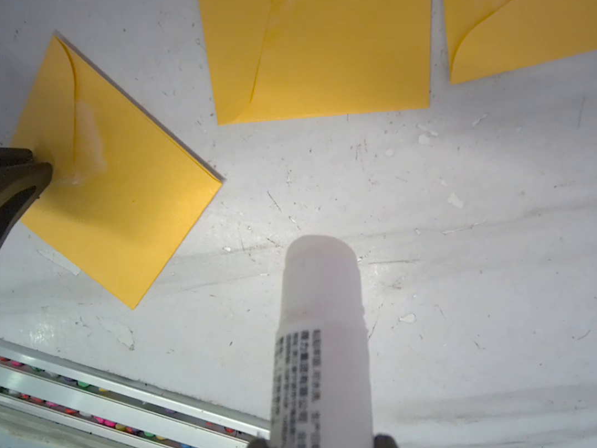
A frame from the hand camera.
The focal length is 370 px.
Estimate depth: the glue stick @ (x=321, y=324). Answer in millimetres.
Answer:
90 millimetres
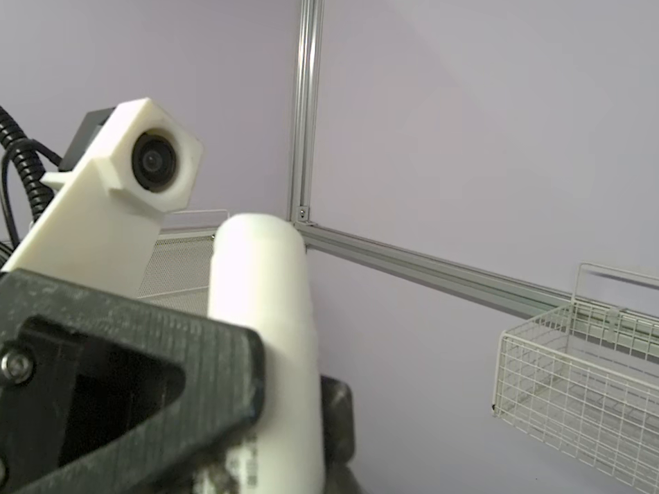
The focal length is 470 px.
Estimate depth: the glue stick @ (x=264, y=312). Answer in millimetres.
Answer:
89 millimetres
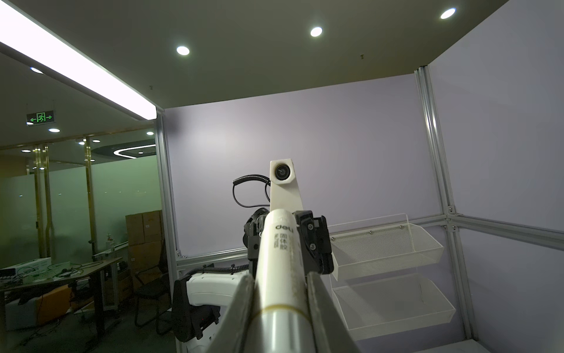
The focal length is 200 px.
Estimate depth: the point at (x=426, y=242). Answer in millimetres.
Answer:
635 millimetres
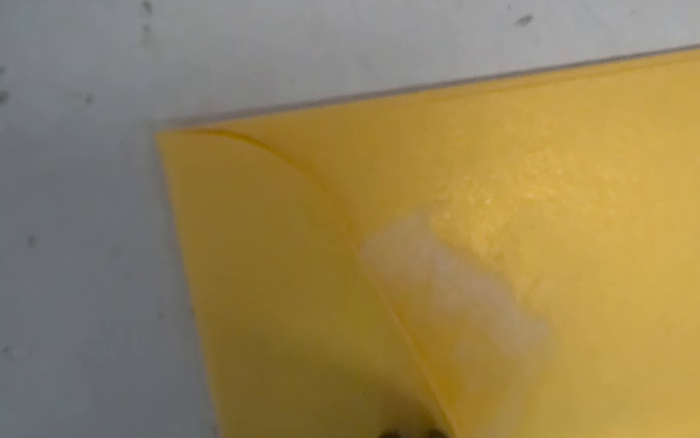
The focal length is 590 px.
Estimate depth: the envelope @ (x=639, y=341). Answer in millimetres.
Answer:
93 millimetres
